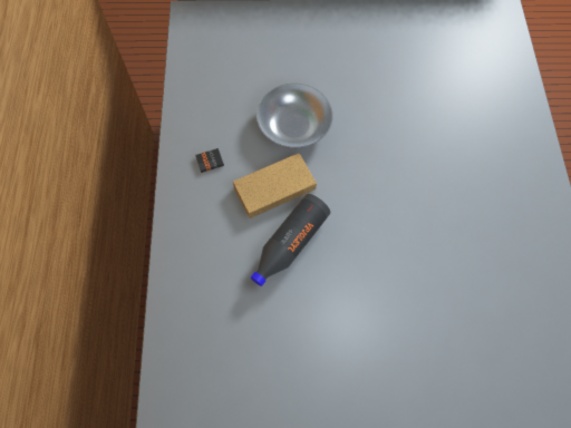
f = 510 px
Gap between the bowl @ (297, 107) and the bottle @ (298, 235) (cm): 11.4
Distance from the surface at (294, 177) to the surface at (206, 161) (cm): 20.5
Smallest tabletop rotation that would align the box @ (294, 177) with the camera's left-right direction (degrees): 26
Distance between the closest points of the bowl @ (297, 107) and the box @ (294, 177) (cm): 1.0
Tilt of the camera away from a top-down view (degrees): 23
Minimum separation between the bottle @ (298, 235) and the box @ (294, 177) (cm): 1.7
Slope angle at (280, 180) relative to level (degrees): 0
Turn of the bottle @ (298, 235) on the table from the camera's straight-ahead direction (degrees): 35
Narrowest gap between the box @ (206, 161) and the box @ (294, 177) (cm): 5.9
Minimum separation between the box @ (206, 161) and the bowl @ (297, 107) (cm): 10.6
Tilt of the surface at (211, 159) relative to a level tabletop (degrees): 1
